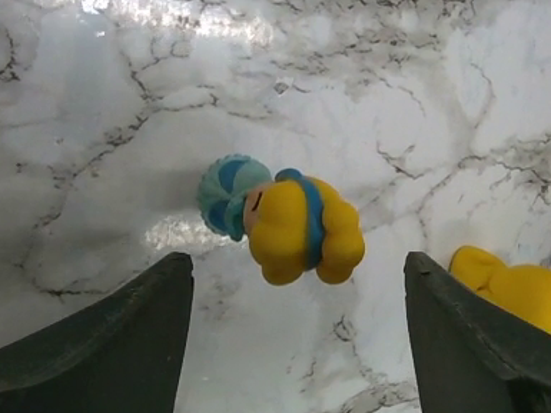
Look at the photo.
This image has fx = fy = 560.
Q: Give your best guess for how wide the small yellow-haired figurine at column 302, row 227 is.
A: 1.0 in.
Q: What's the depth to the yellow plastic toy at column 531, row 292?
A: 9.0 in.
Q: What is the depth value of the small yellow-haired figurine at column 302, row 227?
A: 5.7 in.
